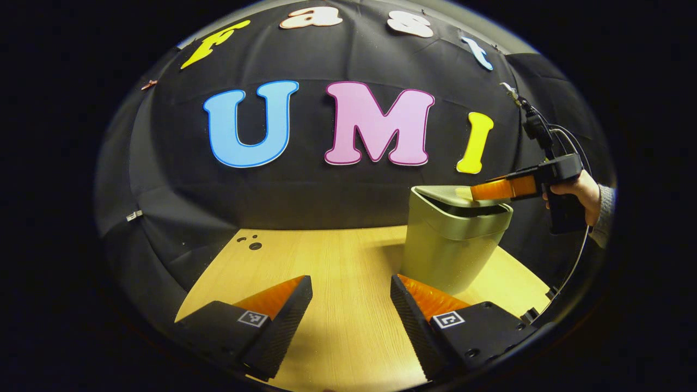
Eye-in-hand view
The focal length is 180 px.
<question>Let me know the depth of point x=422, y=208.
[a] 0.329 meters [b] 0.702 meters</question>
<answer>a</answer>
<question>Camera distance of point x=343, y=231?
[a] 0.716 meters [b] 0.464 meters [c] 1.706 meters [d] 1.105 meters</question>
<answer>a</answer>
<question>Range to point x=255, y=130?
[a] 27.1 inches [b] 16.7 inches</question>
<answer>b</answer>
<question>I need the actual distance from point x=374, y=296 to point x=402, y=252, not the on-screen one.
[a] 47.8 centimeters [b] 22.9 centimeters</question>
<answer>b</answer>
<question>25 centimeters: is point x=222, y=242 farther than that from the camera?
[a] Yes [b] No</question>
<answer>a</answer>
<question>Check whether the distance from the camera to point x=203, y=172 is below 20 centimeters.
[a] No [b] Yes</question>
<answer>a</answer>
